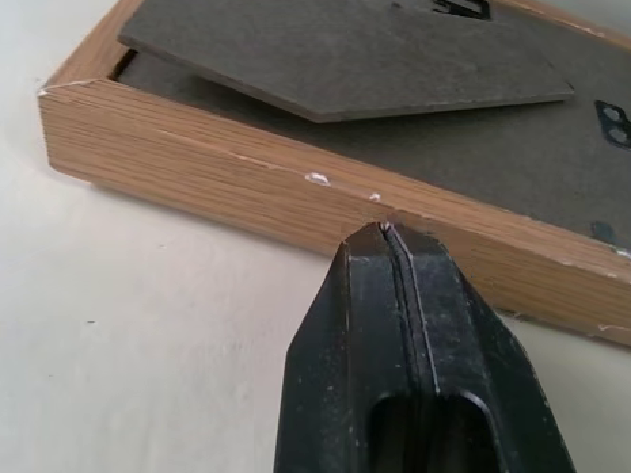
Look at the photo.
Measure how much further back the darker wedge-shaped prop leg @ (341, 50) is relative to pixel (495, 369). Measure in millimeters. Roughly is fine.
57
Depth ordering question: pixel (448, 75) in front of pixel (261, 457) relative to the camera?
No.
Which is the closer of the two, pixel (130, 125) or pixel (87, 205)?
pixel (130, 125)
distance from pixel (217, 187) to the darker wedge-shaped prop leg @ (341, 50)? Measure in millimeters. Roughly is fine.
42
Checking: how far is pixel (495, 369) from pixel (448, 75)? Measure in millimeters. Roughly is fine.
86
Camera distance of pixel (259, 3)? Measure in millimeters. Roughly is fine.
121
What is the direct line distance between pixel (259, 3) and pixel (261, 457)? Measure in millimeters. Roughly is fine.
97
